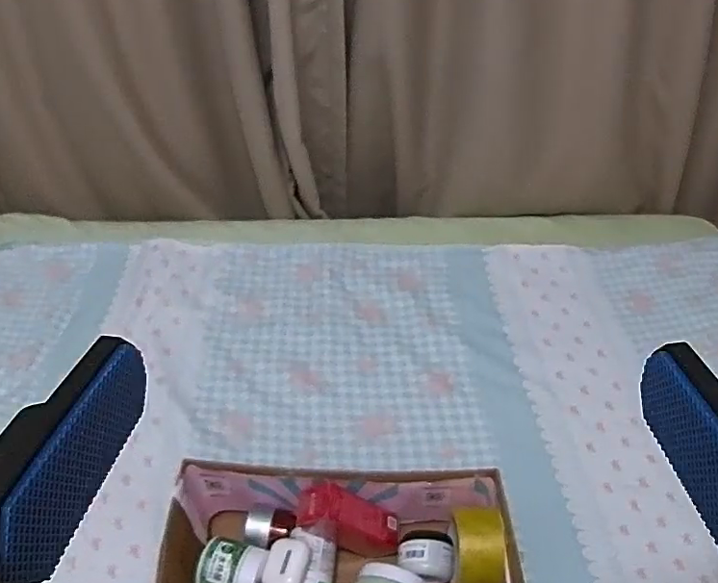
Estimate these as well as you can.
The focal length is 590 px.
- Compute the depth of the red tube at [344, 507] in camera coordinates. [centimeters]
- The depth is 57.3 centimeters.
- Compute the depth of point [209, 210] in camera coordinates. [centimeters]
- The depth is 102.7 centimeters.
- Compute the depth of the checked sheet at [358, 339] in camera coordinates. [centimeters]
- The depth is 84.3 centimeters.
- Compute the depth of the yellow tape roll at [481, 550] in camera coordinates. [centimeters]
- The depth is 51.2 centimeters.
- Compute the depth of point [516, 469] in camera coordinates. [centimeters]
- The depth is 66.7 centimeters.
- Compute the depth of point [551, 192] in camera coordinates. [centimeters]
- The depth is 97.6 centimeters.
